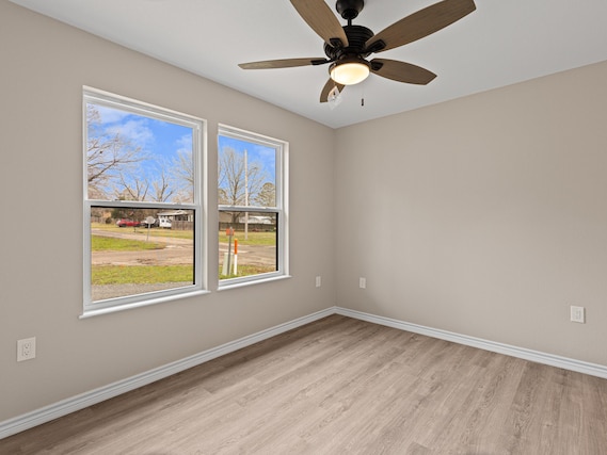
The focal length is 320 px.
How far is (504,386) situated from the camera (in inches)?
93.3

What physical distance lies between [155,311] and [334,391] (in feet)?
5.02

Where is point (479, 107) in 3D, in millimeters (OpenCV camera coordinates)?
(1765, -1206, 3085)

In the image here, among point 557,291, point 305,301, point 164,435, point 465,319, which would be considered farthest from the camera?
point 305,301

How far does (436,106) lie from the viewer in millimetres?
3372

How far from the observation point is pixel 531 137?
278 cm

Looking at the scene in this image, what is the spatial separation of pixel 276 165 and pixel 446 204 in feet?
6.38

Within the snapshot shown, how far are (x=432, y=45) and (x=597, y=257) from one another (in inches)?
85.4

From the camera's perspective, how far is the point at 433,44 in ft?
7.41

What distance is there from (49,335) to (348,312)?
3.10m

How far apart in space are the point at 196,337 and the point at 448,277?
258 cm

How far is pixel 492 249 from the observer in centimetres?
303

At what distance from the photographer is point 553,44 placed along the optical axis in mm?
2227

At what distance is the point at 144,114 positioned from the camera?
2.58 m

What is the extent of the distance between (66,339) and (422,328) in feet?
10.6

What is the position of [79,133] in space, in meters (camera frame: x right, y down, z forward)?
(-1.51, -0.63, 2.19)

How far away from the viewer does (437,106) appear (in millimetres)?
3364

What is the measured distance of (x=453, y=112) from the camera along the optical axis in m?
3.25

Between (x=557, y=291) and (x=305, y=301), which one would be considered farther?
(x=305, y=301)

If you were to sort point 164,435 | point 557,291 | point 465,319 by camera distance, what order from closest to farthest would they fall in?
1. point 164,435
2. point 557,291
3. point 465,319

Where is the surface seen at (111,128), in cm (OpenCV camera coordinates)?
(-143, -74, 242)

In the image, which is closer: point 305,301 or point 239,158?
point 239,158
